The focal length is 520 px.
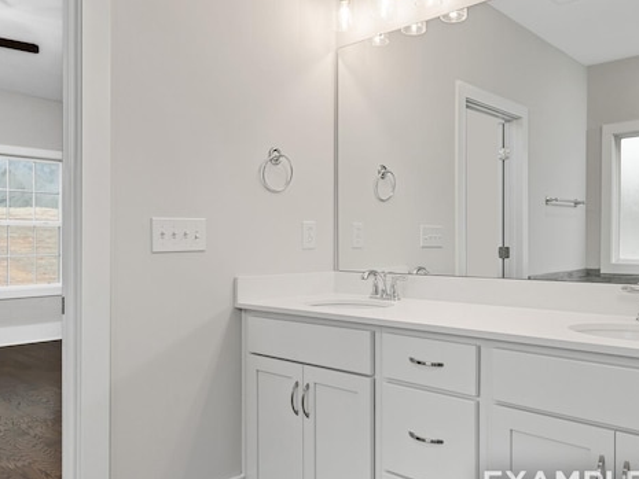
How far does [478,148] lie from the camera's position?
6.84 feet

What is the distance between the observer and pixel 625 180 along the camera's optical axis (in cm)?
165

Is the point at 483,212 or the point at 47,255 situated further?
the point at 47,255

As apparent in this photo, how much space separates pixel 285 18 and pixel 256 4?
155 millimetres

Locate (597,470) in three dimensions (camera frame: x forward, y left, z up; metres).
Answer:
(1.19, -0.65, -0.54)

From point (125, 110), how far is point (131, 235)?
42 cm

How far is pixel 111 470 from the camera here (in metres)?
1.78

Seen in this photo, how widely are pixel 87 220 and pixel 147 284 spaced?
0.99ft

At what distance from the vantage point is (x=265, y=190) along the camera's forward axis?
223 cm

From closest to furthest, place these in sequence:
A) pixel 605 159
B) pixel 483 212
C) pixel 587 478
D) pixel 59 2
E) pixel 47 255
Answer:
pixel 587 478, pixel 605 159, pixel 483 212, pixel 59 2, pixel 47 255

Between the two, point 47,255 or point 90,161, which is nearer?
point 90,161

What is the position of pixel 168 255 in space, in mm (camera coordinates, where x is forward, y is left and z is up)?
(1929, 538, -59)

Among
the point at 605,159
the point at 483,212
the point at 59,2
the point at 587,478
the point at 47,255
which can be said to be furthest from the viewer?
the point at 47,255

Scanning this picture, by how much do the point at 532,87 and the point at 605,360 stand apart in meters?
1.11

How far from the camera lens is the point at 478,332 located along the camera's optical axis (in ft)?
4.60

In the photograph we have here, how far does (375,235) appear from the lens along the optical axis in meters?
2.42

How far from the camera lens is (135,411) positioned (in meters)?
1.85

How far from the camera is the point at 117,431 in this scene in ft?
5.92

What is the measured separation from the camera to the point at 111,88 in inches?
70.5

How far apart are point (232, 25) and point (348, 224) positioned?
1.00 m

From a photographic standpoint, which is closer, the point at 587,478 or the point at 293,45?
the point at 587,478

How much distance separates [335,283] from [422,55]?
111cm

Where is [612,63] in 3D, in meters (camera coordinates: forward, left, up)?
(1.68, -0.98, 0.59)
